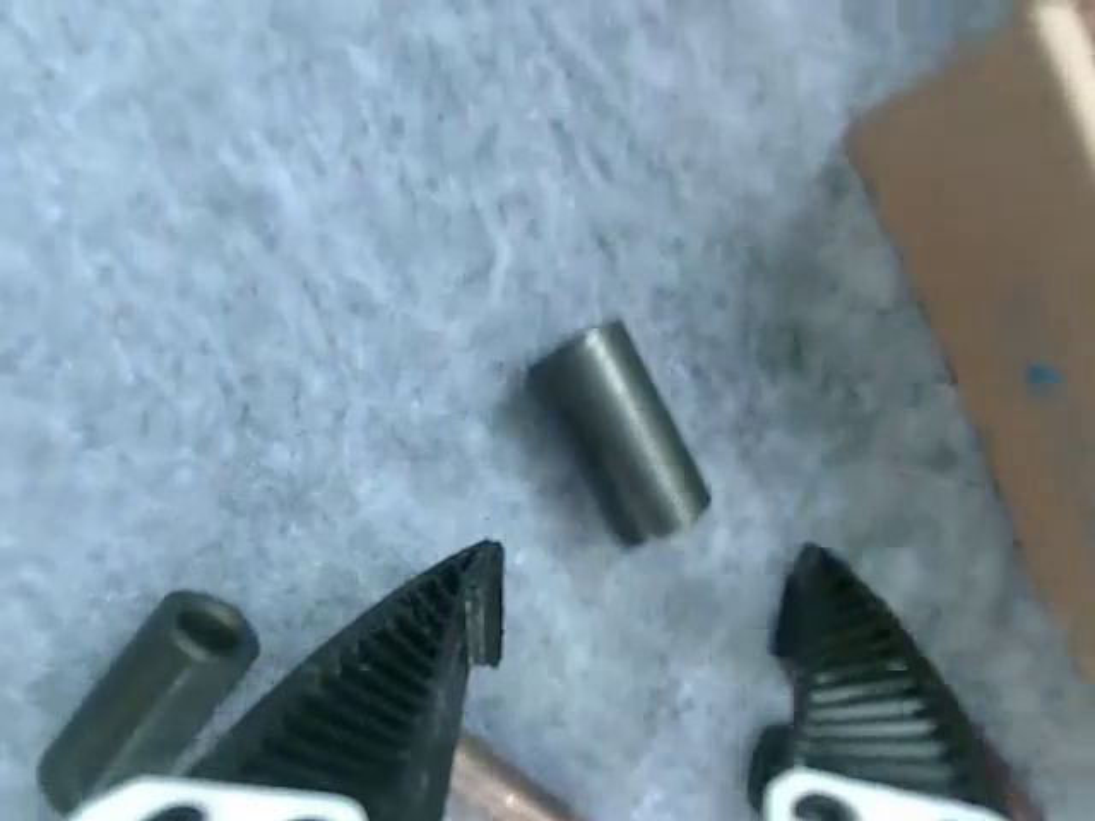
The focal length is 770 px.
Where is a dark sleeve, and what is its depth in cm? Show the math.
Location: (620, 433)
Endpoints: (566, 341), (668, 536)
Size in pixels = sqrt((668 - 566)**2 + (536 - 341)**2) = 220 px
Real size ~ 3.5 cm
Depth = focal length * real size / size in pixels = 770 * 3.5 / 220 = 12.2 cm
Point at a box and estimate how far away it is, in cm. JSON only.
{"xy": [994, 240], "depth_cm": 10.8}
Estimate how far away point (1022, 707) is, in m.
0.15
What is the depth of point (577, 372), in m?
0.12
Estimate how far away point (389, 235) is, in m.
0.13
